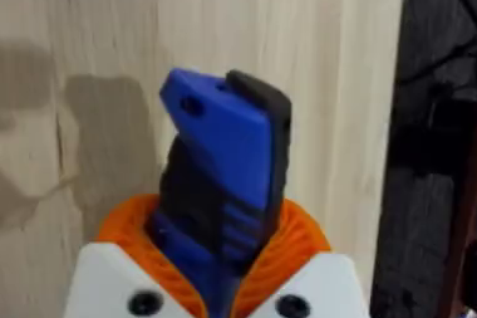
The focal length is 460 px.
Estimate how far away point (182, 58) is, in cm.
26.3
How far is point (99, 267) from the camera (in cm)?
14.8
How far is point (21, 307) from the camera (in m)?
0.234
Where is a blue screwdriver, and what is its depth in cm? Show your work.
Location: (219, 176)
Opposite edges: (159, 205), (279, 216)
Size in pixels = √((279 - 159)² + (216 - 205)²) = 121 px
Real size ≈ 4.4 cm
Distance from the camera = focal length · real size / size in pixels = 460 · 4.4 / 121 = 16.7 cm
